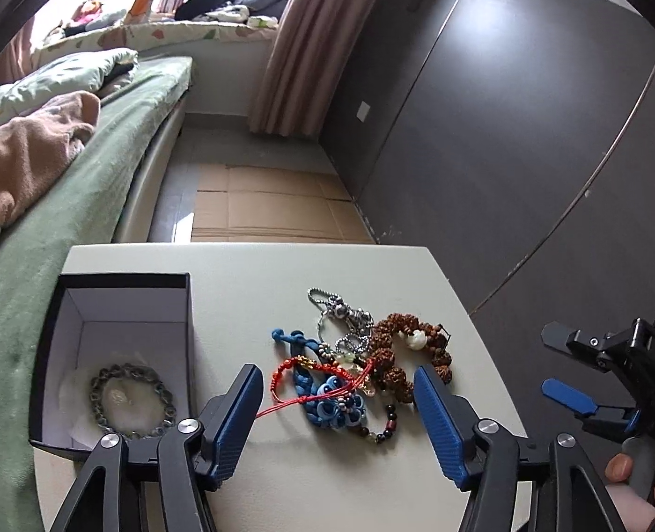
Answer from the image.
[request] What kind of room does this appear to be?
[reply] A bedroom
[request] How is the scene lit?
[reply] Daylight, brightest near the back
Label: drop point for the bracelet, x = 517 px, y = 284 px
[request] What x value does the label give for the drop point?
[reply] The label gives an x value of 517 px.
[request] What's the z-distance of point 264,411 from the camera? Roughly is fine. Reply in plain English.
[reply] Point 264,411 is at a depth of 18cm.
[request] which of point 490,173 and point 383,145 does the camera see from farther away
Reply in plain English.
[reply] Between point 490,173 and point 383,145, the one lying at greater depth is point 383,145.
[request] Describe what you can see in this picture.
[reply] A pile of beaded and braided bracelets in blue, red, brown and silver sits on a small white table, next to an open dark box holding one more bracelet. Black gripper jaws with blue tips reach in from the bottom edge. Behind the table are a bed with a green cover, a pinkish curtain, flattened cardboard on the floor and a dark wall.
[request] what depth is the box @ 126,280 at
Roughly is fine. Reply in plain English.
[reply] The distance from the camera to the box @ 126,280 is 16cm.
